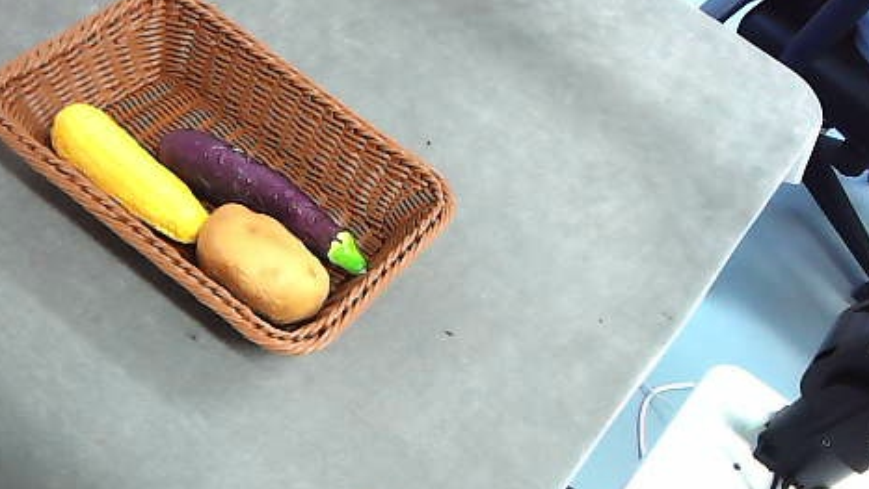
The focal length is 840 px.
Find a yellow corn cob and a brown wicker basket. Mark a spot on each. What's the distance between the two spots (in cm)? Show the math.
Yellow corn cob: at (125, 168), depth ~ 56.2 cm
Brown wicker basket: at (391, 171), depth ~ 60.8 cm
Difference in the image plane ~ 17.9 cm
Depth difference = 60.8 - 56.2 = 4.6 cm
Distance = sqrt(difference in the image plane**2 + depth difference**2) = sqrt(17.9**2 + 4.6**2) = 18.5 cm
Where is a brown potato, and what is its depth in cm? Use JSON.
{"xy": [265, 263], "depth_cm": 54.5}
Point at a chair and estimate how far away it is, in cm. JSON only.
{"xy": [847, 41], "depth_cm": 140.5}
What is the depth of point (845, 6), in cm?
129.5
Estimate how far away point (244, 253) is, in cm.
54.6
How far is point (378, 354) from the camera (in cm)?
59.1
